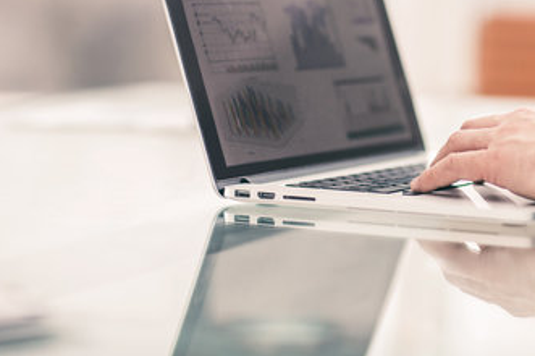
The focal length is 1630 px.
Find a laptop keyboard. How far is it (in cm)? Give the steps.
Pixel: (369, 180)
Opposite edges: (286, 185), (424, 169)
Size in the image = √((424 - 286)² + (185 - 169)²) = 139 px
True size ≈ 9.8 cm
Distance = focal length · true size / size in the image = 1630 · 9.8 / 139 = 114.9 cm
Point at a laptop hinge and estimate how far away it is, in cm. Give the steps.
Pixel: (324, 167)
Opposite edges: (217, 185), (424, 152)
Size in the image = √((424 - 217)² + (185 - 152)²) = 210 px
True size ≈ 15.1 cm
Distance = focal length · true size / size in the image = 1630 · 15.1 / 210 = 117.2 cm
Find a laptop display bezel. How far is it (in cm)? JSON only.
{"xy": [186, 41], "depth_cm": 115.6}
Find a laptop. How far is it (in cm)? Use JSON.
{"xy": [293, 50], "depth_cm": 125.2}
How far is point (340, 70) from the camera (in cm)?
129.9
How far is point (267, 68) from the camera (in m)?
1.218
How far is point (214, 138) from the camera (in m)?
1.143
